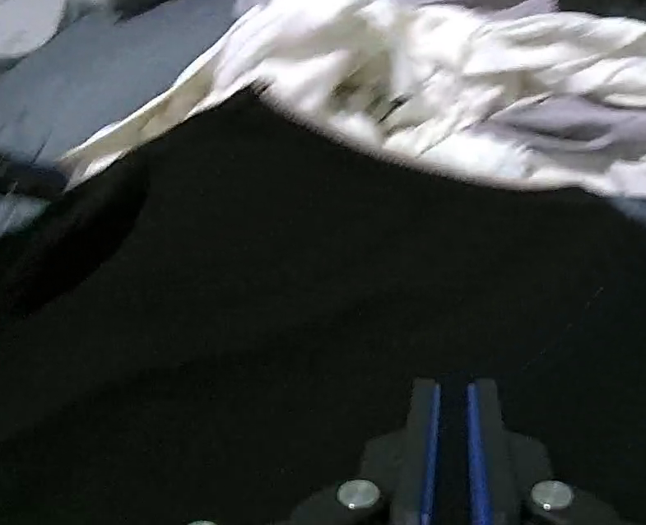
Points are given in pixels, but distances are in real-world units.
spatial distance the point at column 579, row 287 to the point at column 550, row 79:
14.0cm.
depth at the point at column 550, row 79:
25.2cm.
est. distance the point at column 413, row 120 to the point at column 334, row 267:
11.7cm.
